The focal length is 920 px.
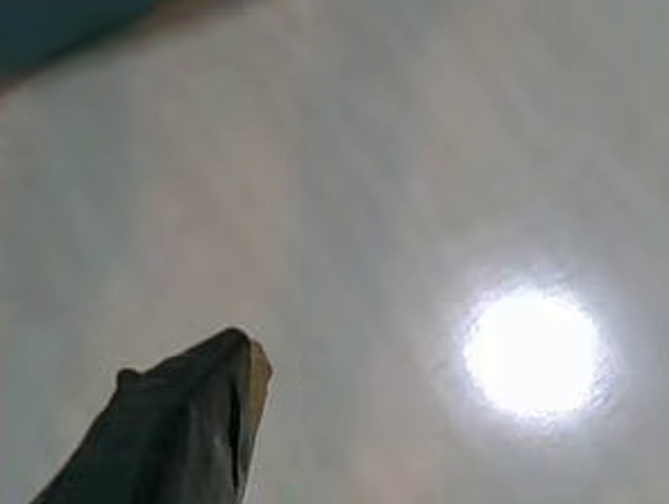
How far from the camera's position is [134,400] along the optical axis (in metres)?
0.090

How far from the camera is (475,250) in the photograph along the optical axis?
28.51 inches

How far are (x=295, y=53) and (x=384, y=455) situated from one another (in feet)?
1.203

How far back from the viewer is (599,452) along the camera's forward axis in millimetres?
655

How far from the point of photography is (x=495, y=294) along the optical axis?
2.330 feet

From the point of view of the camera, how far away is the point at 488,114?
0.782m

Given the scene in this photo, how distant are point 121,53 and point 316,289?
309 mm

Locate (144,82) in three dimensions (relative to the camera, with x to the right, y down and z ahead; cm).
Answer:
(-16.9, -15.2, 85.2)

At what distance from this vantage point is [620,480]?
0.653 meters

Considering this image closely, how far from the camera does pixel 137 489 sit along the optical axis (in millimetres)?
77

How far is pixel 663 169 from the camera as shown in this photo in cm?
75.0

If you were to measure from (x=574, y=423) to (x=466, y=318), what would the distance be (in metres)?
0.113

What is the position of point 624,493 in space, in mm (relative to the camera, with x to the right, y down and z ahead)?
(213, 177, 654)

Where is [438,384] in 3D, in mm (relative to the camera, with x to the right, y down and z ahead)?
(79, 99, 684)

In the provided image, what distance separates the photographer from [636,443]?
2.149 ft

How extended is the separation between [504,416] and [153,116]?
1.345 ft
